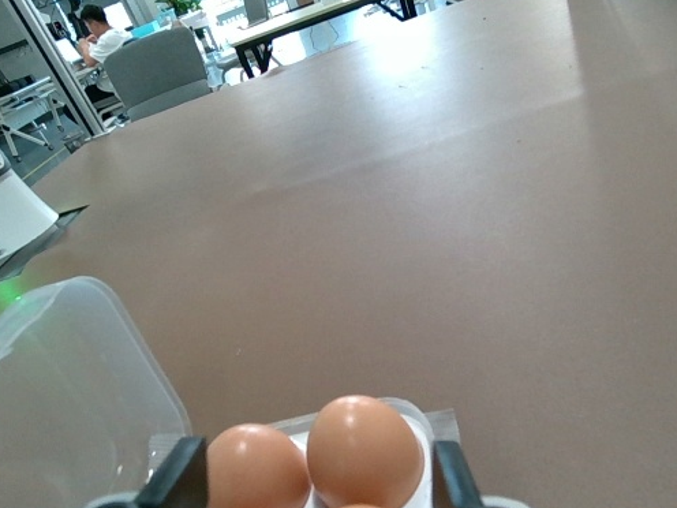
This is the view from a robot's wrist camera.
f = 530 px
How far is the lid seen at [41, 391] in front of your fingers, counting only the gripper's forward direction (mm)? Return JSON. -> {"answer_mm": 19}
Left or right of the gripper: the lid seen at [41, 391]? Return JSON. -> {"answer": "left"}
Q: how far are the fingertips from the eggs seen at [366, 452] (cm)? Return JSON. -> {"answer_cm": 2.3}
